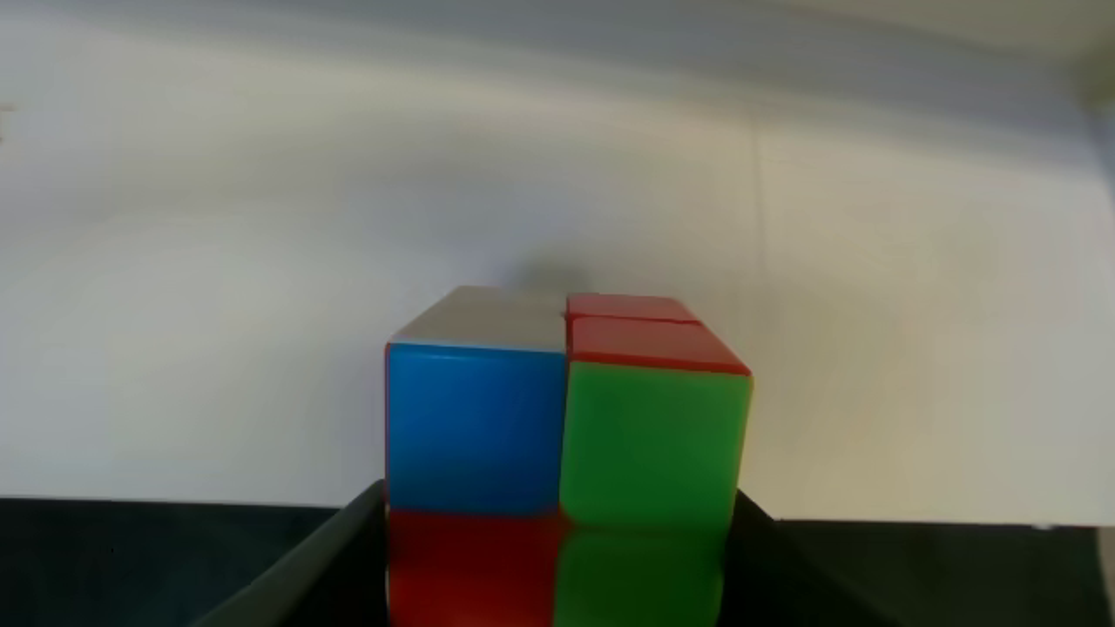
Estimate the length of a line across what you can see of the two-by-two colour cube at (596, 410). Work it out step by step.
Real span ≈ 4.7 cm
Edges: (390, 399), (744, 418)
Span in the image = √((744 − 390)² + (418 − 399)²) = 355 px
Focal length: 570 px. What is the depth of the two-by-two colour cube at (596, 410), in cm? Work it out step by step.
Distance from the camera = focal length × real span / span in the image = 570 × 4.7 / 355 = 7.5 cm
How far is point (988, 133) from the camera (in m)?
0.240
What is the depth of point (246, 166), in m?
0.173
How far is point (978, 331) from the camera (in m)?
0.210
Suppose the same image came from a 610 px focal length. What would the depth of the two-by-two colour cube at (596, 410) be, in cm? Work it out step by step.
Distance from the camera = focal length × real span / span in the image = 610 × 4.7 / 355 = 8.1 cm
